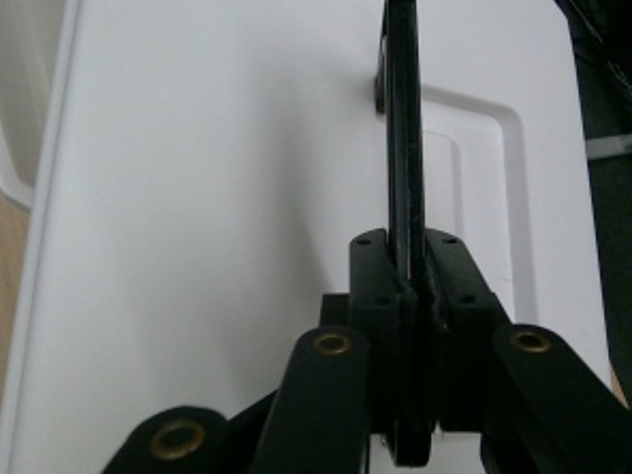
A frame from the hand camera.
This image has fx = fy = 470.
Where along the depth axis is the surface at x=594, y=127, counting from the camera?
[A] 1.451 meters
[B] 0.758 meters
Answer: [A]
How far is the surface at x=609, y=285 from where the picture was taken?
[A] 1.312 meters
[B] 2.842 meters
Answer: [A]
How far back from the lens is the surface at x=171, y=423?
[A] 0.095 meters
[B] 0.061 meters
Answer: [B]
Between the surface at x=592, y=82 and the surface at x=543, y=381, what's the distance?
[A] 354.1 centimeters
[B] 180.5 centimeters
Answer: [B]
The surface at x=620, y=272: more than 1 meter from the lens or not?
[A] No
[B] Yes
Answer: [B]
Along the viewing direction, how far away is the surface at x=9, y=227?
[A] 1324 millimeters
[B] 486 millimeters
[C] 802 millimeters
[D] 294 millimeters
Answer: [D]
